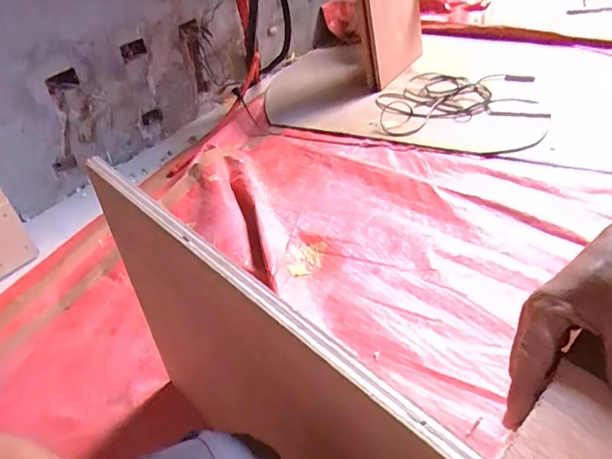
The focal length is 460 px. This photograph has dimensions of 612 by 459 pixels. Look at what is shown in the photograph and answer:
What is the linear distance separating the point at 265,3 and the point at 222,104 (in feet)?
1.264

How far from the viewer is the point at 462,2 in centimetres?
215.7

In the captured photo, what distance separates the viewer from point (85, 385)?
0.862m

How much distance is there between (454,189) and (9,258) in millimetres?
1132

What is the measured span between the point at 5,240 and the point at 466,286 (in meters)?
1.037

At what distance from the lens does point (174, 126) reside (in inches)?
66.69

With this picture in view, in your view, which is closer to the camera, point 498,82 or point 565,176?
point 565,176

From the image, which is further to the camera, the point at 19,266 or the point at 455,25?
the point at 455,25

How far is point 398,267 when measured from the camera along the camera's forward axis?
1036 millimetres

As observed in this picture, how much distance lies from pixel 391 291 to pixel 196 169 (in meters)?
0.676

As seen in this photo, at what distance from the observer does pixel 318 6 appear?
2011 millimetres

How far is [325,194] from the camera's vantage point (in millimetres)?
1295

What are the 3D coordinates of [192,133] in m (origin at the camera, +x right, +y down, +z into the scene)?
(-0.388, -0.328, 1.558)

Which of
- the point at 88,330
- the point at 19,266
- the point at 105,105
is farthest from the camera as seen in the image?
the point at 105,105

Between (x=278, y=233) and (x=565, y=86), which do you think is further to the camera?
(x=565, y=86)

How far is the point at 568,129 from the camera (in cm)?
143.5

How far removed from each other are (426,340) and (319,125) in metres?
0.964

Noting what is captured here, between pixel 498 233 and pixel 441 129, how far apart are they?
51.5 centimetres

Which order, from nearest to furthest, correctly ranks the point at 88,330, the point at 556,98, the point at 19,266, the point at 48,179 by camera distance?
the point at 88,330
the point at 19,266
the point at 48,179
the point at 556,98

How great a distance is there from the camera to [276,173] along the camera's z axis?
140.7 cm

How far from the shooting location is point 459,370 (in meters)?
0.840

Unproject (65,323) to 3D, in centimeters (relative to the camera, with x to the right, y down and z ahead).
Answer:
(-47.5, 18.6, 90.1)

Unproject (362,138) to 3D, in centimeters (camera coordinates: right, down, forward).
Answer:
(18.7, -30.2, 151.9)
